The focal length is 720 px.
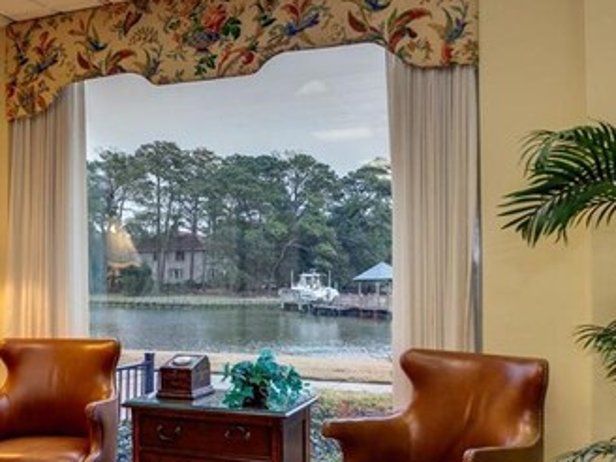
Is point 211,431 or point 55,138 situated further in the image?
point 55,138

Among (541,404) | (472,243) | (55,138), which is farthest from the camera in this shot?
(55,138)

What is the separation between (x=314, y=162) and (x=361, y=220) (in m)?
0.39

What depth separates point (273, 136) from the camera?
3836 mm

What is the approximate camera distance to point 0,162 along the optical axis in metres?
4.09

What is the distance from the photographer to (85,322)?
3.95 metres

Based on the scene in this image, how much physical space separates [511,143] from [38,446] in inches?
99.3

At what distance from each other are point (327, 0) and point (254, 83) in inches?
23.8

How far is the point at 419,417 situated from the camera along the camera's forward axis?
302 centimetres

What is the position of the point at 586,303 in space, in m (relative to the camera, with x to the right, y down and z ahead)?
(1.15, 0.31, 3.19)

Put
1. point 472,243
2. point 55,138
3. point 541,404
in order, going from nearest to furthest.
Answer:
point 541,404, point 472,243, point 55,138

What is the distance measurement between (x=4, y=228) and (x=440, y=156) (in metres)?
2.51

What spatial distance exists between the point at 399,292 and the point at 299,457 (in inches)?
34.9

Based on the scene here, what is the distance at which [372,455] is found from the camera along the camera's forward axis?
2913mm

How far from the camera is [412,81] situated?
11.3 feet

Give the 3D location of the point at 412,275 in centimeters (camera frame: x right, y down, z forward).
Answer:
(47, 21, 339)

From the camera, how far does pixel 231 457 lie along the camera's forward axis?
298 centimetres

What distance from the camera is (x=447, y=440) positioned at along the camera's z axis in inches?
116

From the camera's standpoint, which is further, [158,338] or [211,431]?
[158,338]

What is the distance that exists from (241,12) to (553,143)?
1.81m

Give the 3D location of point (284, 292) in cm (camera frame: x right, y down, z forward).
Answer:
(-13, 33, 381)

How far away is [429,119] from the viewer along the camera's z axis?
3.42m

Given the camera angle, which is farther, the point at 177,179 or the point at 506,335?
the point at 177,179
